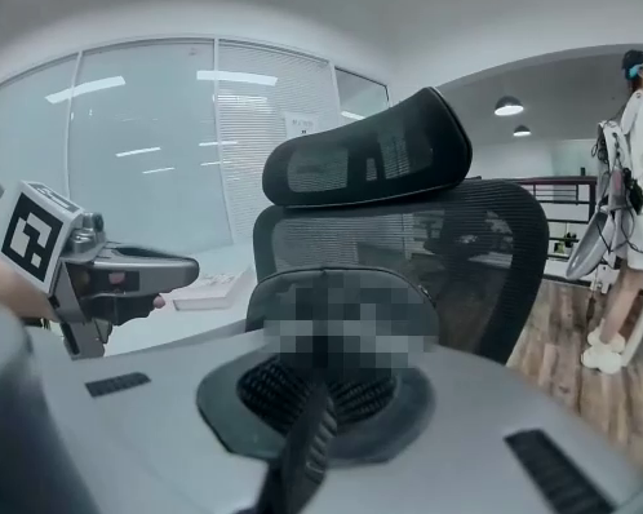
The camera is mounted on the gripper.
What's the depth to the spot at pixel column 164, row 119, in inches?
roughly 34.7 inches
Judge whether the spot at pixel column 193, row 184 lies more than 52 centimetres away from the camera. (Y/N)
Y
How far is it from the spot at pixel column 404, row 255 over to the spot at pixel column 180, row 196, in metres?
roughly 1.390 metres
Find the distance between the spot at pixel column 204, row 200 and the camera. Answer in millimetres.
roughly 1172 millimetres
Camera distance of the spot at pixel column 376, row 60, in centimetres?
roughly 159.9 centimetres
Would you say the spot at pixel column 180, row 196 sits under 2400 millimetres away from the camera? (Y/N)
Y
